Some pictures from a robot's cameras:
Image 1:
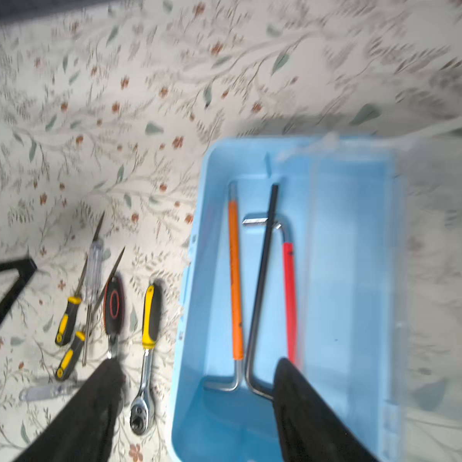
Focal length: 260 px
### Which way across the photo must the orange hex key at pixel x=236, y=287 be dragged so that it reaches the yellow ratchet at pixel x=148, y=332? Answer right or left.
Left.

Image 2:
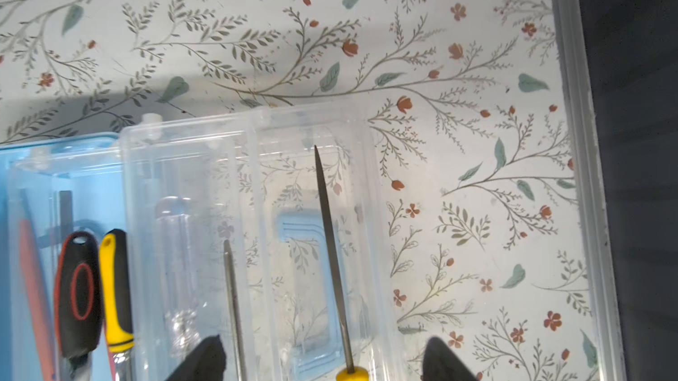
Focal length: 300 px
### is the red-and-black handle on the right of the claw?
No.

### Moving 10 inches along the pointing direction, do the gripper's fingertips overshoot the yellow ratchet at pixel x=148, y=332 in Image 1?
Yes.

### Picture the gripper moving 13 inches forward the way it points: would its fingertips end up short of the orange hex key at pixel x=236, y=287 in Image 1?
No.

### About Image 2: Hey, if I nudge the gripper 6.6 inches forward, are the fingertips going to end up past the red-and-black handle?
Yes.

